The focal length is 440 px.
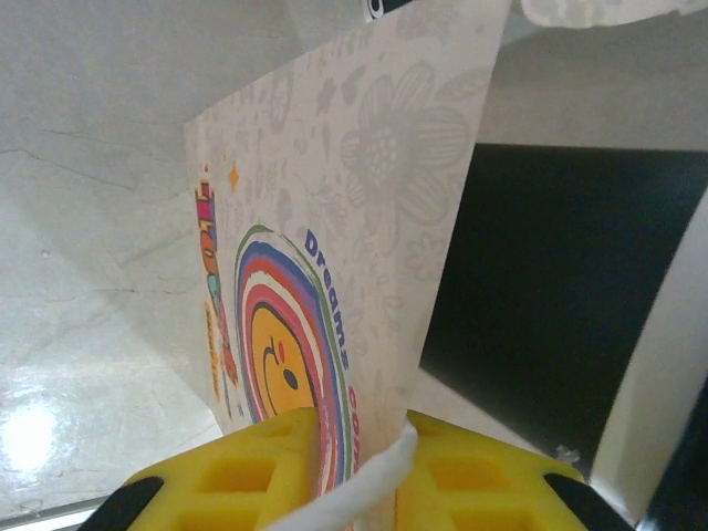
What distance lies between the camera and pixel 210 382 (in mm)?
330

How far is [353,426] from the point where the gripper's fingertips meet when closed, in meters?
0.005

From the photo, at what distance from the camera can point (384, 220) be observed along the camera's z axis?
7.3cm

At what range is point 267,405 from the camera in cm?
14.4

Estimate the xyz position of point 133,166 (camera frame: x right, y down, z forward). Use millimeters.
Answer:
(-137, -64, 276)

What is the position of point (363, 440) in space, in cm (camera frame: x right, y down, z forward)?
(0.3, 3.4, 8.5)

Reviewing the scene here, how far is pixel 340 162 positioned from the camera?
0.281ft

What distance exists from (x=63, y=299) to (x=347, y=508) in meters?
0.278

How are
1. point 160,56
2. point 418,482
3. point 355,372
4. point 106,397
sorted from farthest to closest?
1. point 106,397
2. point 160,56
3. point 355,372
4. point 418,482

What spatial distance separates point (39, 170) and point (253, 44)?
0.519ft

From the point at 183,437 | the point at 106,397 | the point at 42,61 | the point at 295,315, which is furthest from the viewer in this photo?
the point at 183,437

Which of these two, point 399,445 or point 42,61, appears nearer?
point 399,445

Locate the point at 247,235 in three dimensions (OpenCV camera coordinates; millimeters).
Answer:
(-33, -10, 141)

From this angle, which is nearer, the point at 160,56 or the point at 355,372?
the point at 355,372

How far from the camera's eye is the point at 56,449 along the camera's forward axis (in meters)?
0.286

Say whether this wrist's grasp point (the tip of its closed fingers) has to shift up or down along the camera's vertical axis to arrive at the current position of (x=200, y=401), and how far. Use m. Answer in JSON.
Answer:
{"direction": "down", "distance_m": 0.067}

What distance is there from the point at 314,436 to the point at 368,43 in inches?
2.81

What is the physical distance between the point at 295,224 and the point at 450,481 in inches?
2.56

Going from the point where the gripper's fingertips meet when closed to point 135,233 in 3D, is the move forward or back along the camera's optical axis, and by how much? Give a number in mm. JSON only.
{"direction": "forward", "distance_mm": 192}

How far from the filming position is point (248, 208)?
0.454ft

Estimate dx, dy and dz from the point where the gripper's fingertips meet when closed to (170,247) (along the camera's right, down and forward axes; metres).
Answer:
(-0.122, -0.049, 0.204)

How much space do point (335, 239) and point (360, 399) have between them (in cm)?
3.2

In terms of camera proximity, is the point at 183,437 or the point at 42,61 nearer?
the point at 42,61

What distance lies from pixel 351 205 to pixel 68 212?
9.85 inches

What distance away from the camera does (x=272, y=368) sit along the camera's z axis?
132mm

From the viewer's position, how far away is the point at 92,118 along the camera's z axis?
260mm

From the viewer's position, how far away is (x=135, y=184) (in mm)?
279
